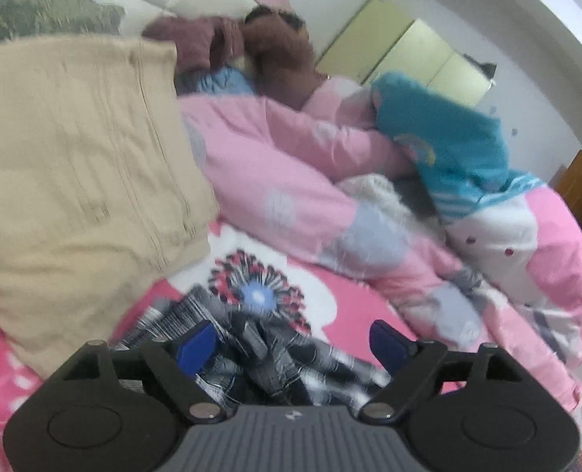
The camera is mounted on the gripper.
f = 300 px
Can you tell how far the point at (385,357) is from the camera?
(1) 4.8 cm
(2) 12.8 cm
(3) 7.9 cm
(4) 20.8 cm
2
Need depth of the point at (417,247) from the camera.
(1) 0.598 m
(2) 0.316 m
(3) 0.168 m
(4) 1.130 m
1
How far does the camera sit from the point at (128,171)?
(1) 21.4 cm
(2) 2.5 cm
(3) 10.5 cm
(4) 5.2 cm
1
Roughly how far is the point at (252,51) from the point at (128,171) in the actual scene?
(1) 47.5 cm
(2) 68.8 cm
2
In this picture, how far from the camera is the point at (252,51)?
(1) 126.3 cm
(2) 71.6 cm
2
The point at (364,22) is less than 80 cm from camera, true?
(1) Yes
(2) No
2
